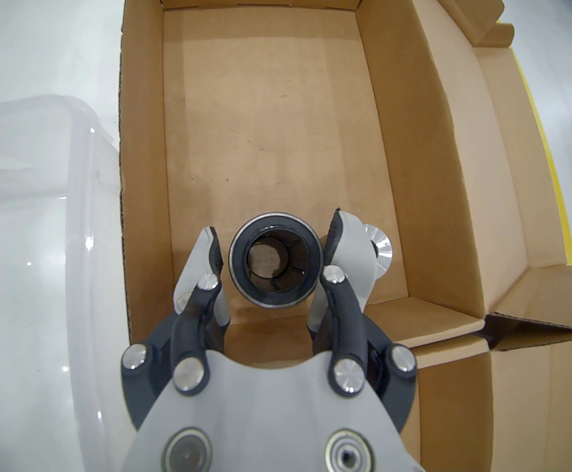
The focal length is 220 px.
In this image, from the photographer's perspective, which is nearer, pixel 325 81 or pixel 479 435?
pixel 479 435

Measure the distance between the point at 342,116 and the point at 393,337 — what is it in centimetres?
19.0

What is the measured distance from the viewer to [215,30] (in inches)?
7.83

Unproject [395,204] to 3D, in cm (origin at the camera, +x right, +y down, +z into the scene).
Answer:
(10.9, -2.2, 19.7)

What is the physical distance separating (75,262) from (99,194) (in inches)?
1.20

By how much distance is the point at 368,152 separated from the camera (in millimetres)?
202

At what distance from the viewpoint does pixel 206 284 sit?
89mm

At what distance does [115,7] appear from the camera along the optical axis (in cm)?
19.6

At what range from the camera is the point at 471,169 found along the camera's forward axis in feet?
0.463

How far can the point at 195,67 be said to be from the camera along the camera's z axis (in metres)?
0.193

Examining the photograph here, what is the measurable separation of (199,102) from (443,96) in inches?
7.72

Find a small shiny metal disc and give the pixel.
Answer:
(379, 246)

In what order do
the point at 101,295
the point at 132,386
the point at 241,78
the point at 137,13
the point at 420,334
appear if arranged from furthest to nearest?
the point at 241,78 → the point at 137,13 → the point at 420,334 → the point at 101,295 → the point at 132,386

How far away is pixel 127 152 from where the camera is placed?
123 mm

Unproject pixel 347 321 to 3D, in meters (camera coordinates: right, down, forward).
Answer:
(0.023, 0.032, 0.072)

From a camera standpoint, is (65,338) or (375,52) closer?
(65,338)

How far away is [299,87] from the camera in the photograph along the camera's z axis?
20.2cm

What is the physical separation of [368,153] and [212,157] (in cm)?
14.5
